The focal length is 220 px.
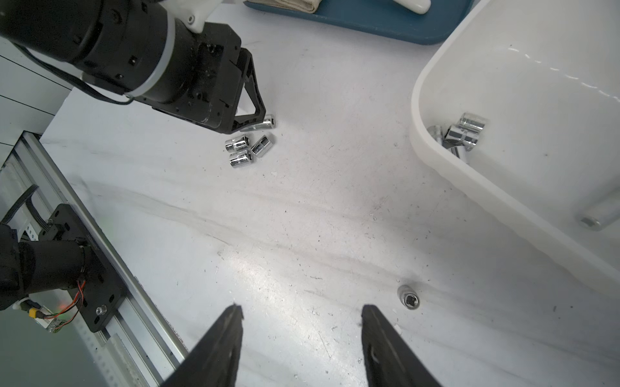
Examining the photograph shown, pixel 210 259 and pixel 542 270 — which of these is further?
pixel 210 259

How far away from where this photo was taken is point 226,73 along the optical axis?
6.08 inches

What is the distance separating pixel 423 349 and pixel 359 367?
0.207 ft

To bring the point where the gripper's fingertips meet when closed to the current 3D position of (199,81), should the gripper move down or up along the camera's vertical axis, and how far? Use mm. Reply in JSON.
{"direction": "up", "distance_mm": 124}

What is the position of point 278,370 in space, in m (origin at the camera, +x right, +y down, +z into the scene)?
(-0.026, 0.178, 0.234)

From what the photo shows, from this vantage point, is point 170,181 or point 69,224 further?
point 69,224

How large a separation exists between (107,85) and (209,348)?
0.152 metres

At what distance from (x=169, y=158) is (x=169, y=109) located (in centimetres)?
18.7

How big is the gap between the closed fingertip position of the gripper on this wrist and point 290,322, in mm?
166

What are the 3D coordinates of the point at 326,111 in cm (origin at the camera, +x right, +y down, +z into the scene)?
(3.0, -9.5, 26.7)

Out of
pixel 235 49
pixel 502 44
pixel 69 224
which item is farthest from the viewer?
pixel 69 224

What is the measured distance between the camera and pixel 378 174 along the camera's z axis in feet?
0.785

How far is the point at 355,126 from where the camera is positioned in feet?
0.835

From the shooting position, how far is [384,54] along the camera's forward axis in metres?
0.260

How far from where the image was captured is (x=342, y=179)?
0.249 m

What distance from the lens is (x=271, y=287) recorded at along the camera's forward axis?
0.251 meters

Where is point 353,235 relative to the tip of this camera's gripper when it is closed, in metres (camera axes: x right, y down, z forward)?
(0.055, -0.008, 0.141)

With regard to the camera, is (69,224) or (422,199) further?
(69,224)

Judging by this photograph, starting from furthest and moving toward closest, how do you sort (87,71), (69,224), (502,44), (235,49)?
(69,224)
(502,44)
(235,49)
(87,71)

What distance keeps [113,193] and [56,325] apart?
0.598ft

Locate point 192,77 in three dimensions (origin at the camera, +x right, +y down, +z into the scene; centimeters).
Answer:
(-7.7, -7.6, 15.2)

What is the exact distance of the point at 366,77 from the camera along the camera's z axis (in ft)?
0.856

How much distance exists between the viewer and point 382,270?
0.223 metres

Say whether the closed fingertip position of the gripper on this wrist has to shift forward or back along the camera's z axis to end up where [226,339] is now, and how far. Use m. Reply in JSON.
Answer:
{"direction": "back", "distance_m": 0.020}

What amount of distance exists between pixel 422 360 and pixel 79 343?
17.46 inches

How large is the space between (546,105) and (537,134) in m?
0.028

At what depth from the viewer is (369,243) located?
0.231m
